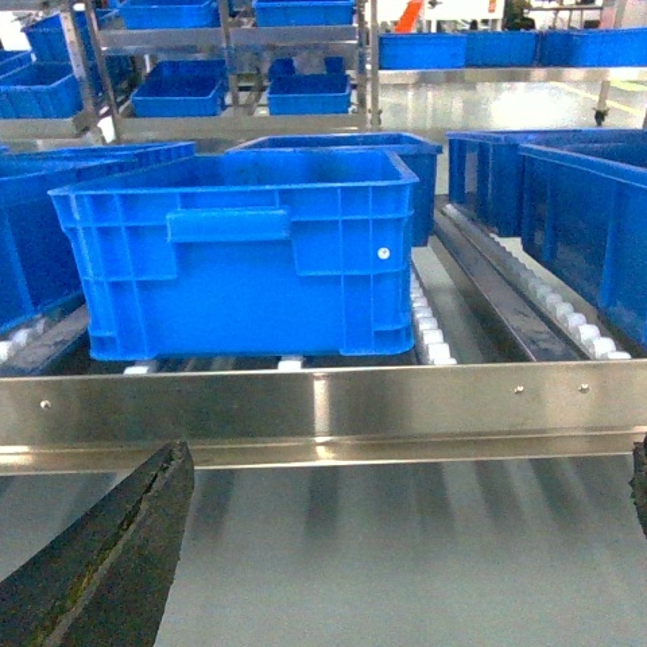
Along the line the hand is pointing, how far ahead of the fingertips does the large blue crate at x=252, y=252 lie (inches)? 14.3 inches.
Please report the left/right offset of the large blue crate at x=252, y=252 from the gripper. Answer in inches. Left: 4.1 inches.
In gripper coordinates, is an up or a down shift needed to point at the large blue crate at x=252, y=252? Down.
